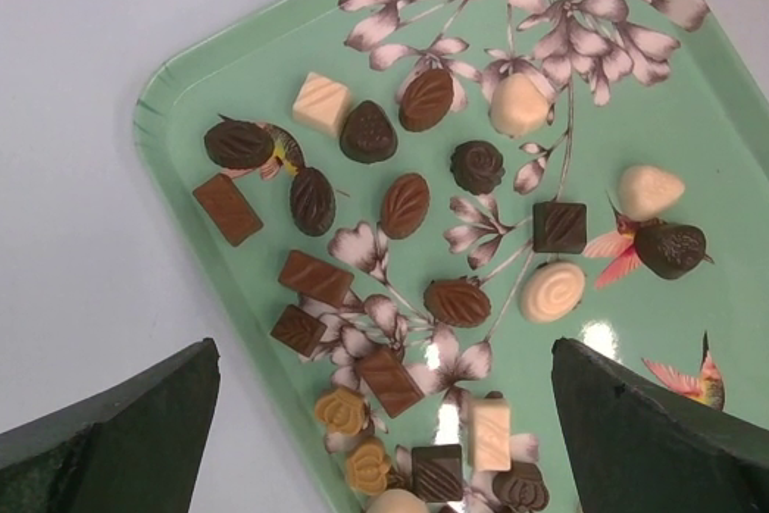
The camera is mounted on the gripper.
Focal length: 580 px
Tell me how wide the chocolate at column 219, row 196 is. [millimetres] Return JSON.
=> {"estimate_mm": 20}
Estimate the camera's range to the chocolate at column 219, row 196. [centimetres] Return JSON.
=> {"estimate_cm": 29.9}
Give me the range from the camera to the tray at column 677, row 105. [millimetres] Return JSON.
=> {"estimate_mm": 319}
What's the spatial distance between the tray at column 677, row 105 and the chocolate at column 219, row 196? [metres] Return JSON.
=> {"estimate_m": 0.256}
